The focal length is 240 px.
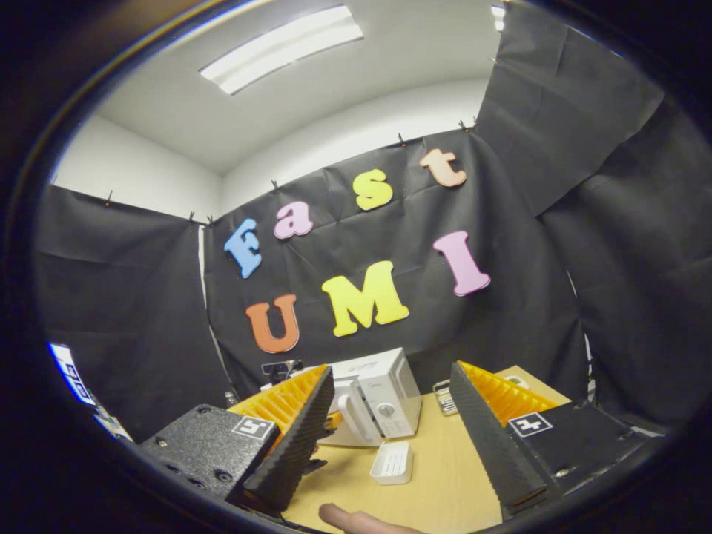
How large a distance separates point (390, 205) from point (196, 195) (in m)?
1.901

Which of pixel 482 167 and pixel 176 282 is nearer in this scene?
pixel 482 167

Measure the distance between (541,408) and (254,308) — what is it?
1256mm

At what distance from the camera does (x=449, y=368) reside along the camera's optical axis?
2.726 ft

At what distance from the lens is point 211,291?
1.203 m

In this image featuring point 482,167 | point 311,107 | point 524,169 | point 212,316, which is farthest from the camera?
point 311,107

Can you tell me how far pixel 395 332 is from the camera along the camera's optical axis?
0.945 meters

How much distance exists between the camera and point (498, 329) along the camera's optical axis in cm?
79.7

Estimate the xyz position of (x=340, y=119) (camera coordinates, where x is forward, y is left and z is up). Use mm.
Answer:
(1671, 169, 1425)

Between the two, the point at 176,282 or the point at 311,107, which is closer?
the point at 176,282

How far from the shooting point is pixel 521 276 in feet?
2.649

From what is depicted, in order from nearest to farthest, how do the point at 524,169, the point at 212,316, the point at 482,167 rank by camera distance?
the point at 524,169 < the point at 482,167 < the point at 212,316

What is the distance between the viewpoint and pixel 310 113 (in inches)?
70.51

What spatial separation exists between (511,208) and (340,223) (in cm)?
80.6

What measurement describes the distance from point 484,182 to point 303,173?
103.6cm

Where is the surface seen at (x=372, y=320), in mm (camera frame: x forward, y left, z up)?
(993, -69, -256)

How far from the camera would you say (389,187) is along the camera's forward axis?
43.66 inches

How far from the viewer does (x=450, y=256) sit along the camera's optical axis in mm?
929

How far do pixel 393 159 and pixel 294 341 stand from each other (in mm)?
1174

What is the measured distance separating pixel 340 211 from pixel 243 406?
3.778ft

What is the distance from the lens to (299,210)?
1.253m

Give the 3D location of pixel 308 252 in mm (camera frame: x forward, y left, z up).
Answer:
(1161, 237, 81)

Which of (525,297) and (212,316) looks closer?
(525,297)
